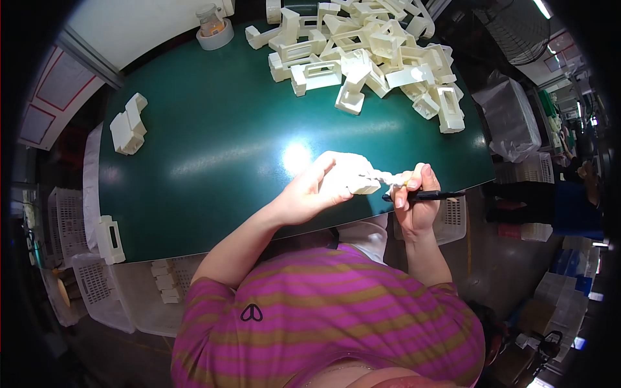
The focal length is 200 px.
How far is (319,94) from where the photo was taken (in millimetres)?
383

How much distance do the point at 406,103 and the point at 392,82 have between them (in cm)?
6.9

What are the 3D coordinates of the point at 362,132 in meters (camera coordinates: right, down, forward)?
(0.103, -0.139, 0.387)

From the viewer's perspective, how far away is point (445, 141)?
1.323ft

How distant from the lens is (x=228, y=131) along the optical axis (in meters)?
0.36

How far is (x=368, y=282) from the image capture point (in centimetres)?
24.6

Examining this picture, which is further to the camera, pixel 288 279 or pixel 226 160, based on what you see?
pixel 226 160

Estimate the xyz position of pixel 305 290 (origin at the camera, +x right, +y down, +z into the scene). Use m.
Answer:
(-0.010, 0.117, 0.235)

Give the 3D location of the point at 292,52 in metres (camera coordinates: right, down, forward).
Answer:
(-0.045, -0.324, 0.352)

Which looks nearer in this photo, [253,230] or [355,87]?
[253,230]

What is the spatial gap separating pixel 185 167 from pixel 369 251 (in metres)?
0.48

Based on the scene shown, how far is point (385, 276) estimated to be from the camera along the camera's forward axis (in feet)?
0.88

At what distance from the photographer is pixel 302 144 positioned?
1.227ft

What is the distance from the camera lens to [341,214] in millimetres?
376

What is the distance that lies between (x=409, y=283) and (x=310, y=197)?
205 mm

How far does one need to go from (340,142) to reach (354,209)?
13.5 centimetres

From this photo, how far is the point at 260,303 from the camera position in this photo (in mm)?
212

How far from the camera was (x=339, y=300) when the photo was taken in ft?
0.74

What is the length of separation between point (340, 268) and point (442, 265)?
7.87 inches

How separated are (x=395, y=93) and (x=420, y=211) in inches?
12.34
